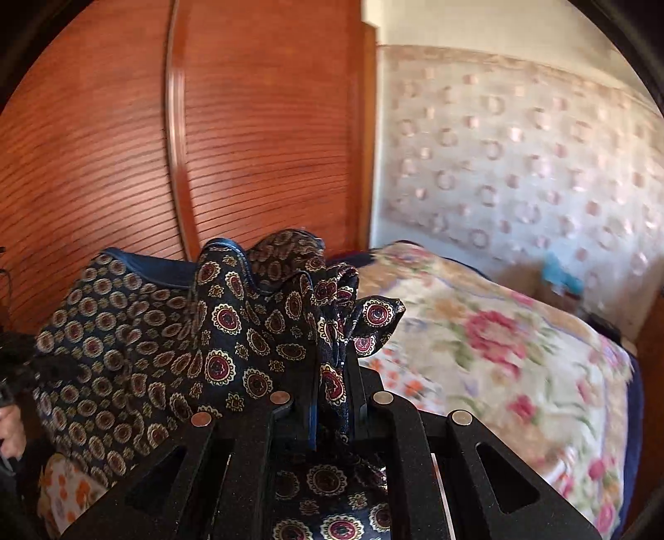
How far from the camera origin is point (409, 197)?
177.8cm

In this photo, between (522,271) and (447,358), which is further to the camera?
(522,271)

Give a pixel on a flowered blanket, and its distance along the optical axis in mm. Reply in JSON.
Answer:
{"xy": [498, 341], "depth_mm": 688}

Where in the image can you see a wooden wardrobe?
[104, 146]

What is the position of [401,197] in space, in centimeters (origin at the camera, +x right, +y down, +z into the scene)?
(54.1, -65.6, 182.7)

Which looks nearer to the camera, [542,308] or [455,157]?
[542,308]

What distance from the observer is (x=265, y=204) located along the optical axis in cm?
75.3

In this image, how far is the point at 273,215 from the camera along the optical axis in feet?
2.592

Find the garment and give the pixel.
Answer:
[166,332]

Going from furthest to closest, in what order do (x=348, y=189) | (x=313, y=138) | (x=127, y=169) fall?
(x=348, y=189)
(x=313, y=138)
(x=127, y=169)

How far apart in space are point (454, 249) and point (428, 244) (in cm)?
20.3

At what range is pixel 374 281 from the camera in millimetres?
893

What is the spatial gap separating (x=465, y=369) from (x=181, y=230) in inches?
32.95

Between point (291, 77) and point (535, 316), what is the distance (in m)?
1.192

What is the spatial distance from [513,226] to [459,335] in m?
1.096

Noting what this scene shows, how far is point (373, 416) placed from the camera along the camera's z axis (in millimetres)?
71

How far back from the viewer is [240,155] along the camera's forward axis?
2.040 feet

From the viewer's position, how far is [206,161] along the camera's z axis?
560 mm

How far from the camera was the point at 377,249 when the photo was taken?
1.147 meters

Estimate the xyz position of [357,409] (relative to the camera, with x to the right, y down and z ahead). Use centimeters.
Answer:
(0.9, 3.8, 7.3)
